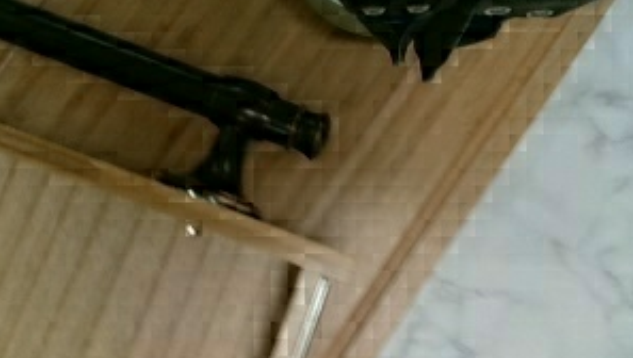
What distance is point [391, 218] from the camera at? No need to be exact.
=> The range from the camera to point [391, 218] is 0.38 m.
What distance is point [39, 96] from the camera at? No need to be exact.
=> The range from the camera to point [39, 96] is 0.39 m.
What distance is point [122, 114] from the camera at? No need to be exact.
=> The range from the camera to point [122, 114] is 0.39 m.
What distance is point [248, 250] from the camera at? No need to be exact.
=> The range from the camera to point [248, 250] is 0.37 m.
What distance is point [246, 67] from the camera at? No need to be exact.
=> The range from the camera to point [246, 67] is 0.39 m.
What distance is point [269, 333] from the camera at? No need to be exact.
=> The range from the camera to point [269, 333] is 0.36 m.
